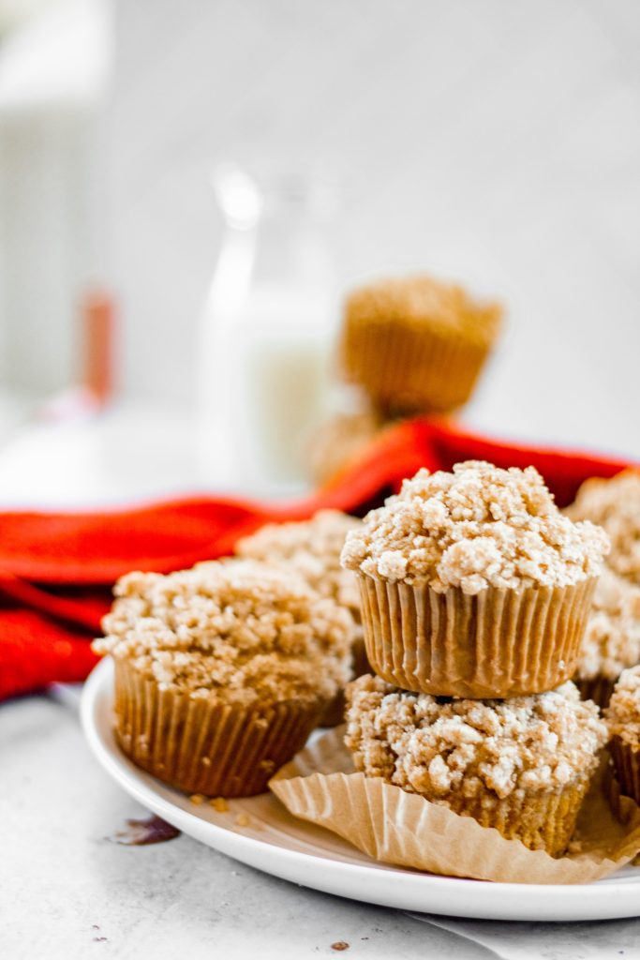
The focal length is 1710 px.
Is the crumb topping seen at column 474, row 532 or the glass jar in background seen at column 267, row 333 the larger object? The glass jar in background.
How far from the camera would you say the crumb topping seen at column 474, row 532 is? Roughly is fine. ~46 cm.
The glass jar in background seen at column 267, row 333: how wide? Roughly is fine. ~7 cm.
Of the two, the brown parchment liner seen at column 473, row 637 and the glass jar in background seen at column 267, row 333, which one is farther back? The glass jar in background.
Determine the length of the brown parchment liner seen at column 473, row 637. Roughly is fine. ~6 cm.
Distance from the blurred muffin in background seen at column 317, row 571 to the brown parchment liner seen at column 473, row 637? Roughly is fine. ~11 cm.
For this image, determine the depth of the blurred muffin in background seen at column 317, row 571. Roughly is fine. ~56 cm.
